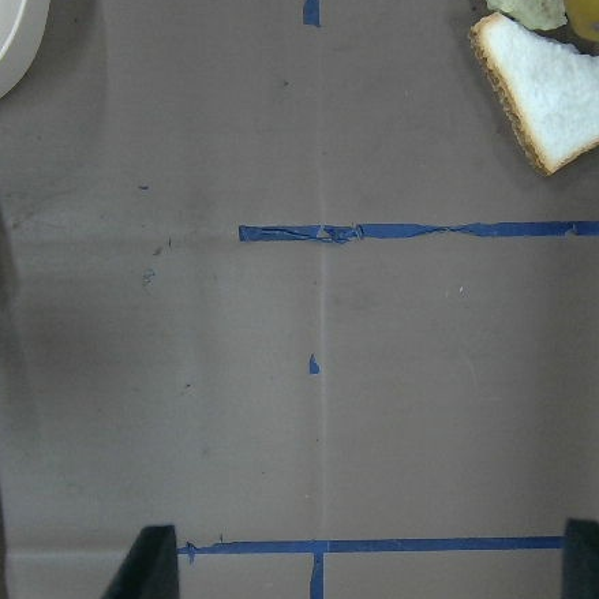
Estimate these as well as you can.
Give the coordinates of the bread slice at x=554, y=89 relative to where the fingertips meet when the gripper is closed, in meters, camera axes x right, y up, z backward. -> (0.140, 0.199, -0.249)
